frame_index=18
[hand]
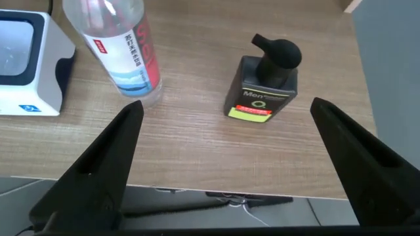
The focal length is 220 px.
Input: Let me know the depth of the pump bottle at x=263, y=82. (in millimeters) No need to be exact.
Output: 211 mm
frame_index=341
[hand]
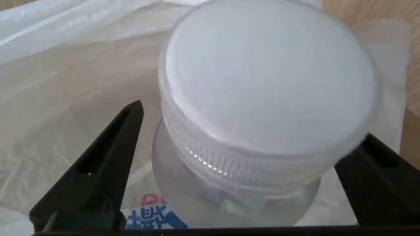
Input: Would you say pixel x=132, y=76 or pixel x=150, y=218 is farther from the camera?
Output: Pixel x=132, y=76
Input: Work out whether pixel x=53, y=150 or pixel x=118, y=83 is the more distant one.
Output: Pixel x=118, y=83
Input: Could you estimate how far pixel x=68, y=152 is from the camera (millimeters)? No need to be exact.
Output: 231 mm
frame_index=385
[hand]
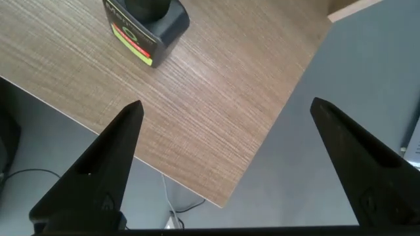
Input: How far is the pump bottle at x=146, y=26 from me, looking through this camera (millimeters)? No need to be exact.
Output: 150 mm
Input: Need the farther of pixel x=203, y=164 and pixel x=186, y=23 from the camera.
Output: Pixel x=203, y=164
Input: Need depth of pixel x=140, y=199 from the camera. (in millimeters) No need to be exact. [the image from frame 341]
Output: 206 mm
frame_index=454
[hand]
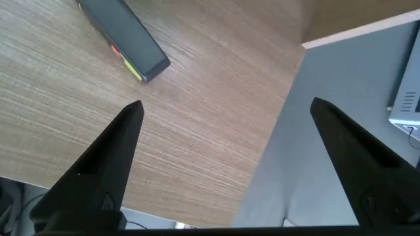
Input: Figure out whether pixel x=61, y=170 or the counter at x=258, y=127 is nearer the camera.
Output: Pixel x=61, y=170
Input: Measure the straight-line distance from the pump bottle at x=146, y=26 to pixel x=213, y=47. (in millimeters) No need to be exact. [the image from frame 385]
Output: 133 mm
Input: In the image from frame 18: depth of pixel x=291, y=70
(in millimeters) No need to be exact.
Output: 189 mm
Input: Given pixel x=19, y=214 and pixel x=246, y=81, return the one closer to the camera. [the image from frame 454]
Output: Pixel x=246, y=81
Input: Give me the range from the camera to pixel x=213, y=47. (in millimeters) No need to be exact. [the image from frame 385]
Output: 271 mm
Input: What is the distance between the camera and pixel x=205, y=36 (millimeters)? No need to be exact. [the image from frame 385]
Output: 268 mm
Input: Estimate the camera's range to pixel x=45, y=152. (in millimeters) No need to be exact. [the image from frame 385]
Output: 786 mm
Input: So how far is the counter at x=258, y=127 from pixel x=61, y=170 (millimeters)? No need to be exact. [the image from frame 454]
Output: 267 mm
